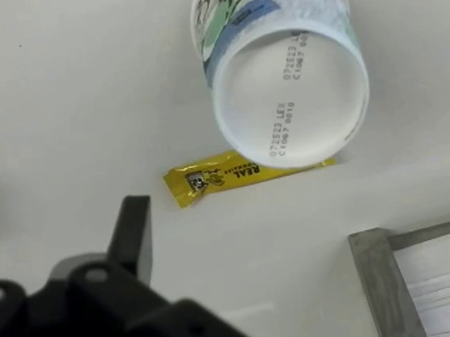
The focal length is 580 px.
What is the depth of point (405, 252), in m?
0.399
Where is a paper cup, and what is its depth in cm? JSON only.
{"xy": [273, 34], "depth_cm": 23.1}
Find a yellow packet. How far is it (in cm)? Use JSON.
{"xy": [223, 172], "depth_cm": 38.4}
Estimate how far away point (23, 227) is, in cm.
41.3
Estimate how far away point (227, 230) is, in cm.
40.9
